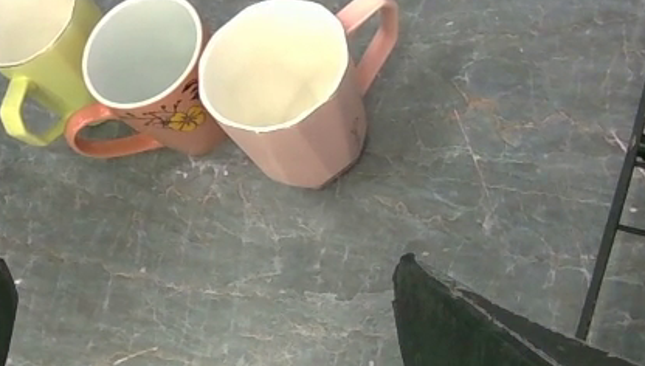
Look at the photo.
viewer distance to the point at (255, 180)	46.3 centimeters
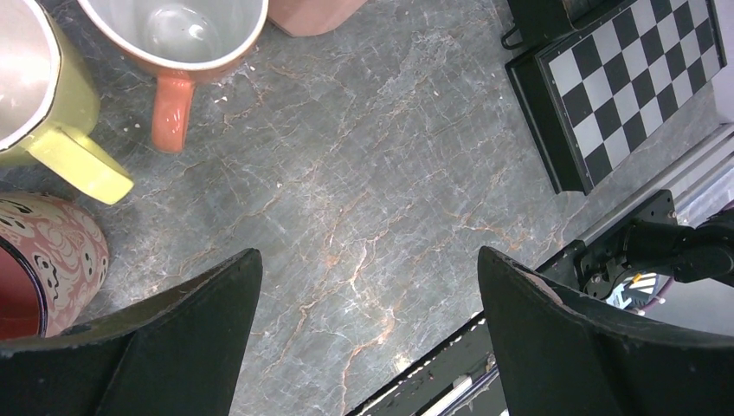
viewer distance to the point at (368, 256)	33.4 centimeters
